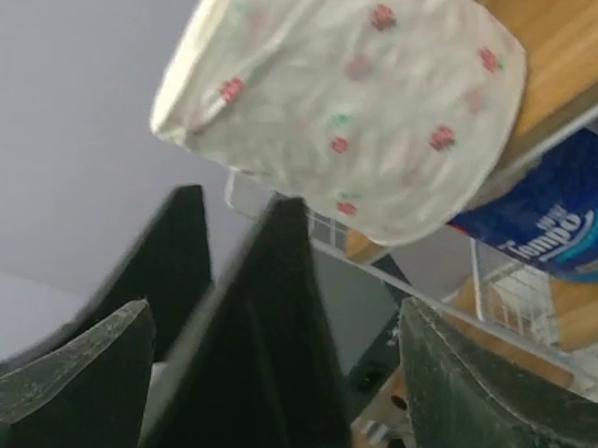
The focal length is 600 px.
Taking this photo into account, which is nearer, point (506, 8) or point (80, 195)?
point (506, 8)

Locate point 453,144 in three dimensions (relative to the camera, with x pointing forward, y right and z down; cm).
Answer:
(22.0, 5.7, -3.0)

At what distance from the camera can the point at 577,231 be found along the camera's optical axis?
0.314 meters

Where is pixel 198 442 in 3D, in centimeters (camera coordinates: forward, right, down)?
(16.8, -2.9, 6.3)

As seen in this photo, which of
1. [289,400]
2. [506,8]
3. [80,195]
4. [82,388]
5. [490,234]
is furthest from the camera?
[80,195]

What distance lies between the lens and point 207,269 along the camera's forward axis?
0.273m

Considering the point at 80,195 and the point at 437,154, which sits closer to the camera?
the point at 437,154

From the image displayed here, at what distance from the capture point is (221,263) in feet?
2.772

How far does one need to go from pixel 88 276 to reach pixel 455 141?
837mm

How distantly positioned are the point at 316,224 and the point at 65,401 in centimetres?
22.6

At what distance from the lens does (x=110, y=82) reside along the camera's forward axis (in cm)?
64.9

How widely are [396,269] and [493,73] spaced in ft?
0.980

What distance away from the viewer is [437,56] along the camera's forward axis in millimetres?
213

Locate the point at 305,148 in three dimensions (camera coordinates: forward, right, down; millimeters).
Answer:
(216, 2, -27)

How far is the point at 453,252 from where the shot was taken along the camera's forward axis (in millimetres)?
808

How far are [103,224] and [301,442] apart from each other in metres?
0.720

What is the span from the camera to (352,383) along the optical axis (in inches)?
19.16

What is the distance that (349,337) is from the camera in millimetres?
493

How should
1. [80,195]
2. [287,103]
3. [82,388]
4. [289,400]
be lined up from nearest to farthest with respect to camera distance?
[82,388] < [289,400] < [287,103] < [80,195]

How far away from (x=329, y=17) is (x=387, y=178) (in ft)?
0.206

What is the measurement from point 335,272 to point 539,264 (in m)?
0.218

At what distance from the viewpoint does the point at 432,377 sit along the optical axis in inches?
4.30

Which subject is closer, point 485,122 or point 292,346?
point 292,346
